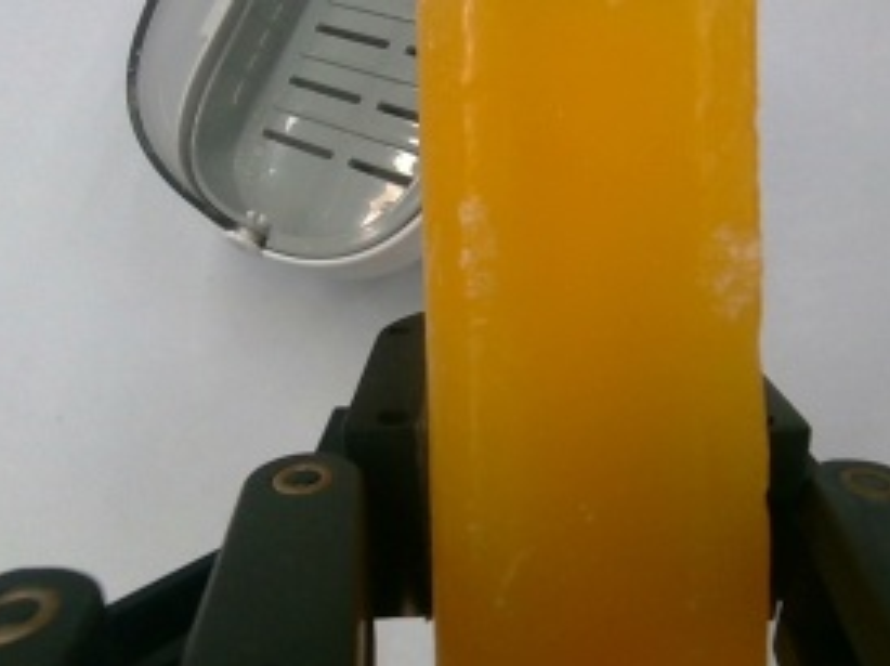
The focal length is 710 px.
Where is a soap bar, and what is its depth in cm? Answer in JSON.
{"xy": [592, 268], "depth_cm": 7.2}
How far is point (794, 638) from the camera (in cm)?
7.8
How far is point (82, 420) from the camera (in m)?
0.22
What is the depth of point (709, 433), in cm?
7.3
